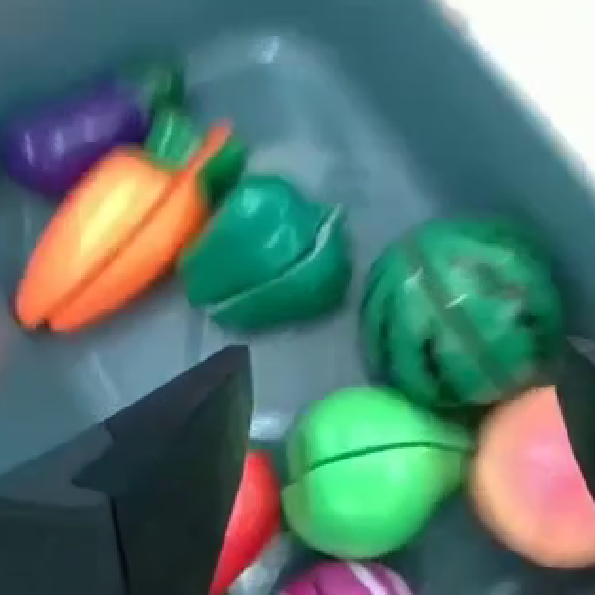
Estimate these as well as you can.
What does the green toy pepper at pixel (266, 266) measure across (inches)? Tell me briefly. About 2.1 inches.
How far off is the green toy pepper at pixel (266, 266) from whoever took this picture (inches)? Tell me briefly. 7.8 inches from the camera.
